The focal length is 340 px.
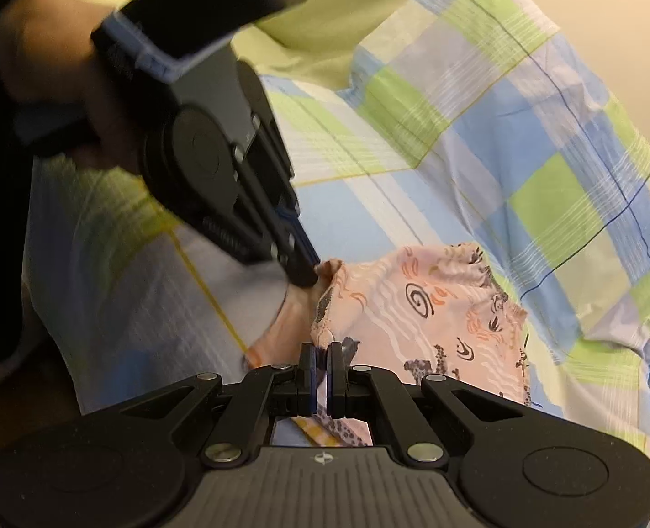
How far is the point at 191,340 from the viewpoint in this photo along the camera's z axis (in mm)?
181

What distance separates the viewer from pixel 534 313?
58.2 centimetres

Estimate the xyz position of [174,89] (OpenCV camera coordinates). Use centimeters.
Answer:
(-5.3, -6.2, 10.1)

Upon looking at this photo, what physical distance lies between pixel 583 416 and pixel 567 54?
2.125 feet

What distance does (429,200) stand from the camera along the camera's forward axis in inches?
20.87

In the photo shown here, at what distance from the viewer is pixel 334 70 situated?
617 mm

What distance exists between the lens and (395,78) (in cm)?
55.1

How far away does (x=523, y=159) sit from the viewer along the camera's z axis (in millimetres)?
511

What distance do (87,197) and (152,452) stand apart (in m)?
0.227

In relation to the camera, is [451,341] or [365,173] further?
[365,173]

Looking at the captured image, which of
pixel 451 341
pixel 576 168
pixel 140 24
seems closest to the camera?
pixel 140 24

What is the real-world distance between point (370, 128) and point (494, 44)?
0.941 feet

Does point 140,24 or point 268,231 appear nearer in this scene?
point 140,24

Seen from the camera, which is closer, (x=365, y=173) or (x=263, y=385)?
(x=263, y=385)

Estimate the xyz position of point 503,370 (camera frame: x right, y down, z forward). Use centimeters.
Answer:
(18.5, 10.8, 30.8)

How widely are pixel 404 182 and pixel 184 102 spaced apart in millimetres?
438

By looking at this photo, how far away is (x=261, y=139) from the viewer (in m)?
0.181

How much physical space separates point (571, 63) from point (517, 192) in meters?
0.292

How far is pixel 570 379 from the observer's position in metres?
0.480

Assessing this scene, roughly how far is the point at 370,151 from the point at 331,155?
124 mm

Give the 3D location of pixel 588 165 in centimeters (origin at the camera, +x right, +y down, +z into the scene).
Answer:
(47.8, -18.7, 47.0)

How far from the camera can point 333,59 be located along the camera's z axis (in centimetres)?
61.5

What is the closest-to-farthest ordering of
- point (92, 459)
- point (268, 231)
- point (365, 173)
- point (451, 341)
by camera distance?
point (92, 459), point (268, 231), point (451, 341), point (365, 173)
